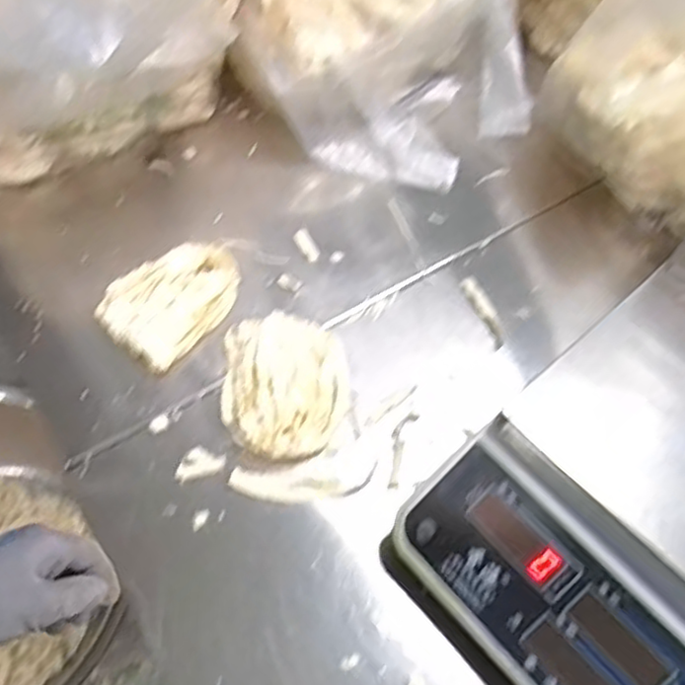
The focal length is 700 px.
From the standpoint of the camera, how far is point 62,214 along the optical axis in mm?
790

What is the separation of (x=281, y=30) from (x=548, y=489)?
0.52 m

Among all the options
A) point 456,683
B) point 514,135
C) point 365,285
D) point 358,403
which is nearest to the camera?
point 456,683

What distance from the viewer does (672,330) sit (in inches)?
21.12

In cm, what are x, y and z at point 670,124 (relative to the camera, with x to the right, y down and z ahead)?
(31.4, -20.8, 66.7)

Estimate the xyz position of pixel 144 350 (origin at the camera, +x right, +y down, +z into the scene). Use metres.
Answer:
(-0.176, 0.007, 0.619)

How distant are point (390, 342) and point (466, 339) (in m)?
0.07

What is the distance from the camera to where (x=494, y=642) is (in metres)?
0.48

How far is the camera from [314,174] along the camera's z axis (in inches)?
31.19

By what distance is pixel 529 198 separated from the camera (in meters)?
0.82

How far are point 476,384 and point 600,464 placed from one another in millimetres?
174

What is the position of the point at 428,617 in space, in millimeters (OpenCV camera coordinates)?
(65, 208, 527)

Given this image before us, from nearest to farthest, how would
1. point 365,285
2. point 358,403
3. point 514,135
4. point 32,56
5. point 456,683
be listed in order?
1. point 32,56
2. point 456,683
3. point 358,403
4. point 365,285
5. point 514,135

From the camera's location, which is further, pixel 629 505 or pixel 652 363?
pixel 652 363

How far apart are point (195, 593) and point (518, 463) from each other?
26.6 cm

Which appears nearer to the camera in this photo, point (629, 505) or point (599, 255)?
point (629, 505)

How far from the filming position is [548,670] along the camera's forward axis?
46.4cm

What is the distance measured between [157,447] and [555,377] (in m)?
0.33

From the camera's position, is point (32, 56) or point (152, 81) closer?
point (32, 56)

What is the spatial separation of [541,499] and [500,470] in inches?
1.31

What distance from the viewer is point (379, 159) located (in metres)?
0.78

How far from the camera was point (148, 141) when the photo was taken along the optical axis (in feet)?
2.56

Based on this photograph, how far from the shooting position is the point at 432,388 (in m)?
0.63
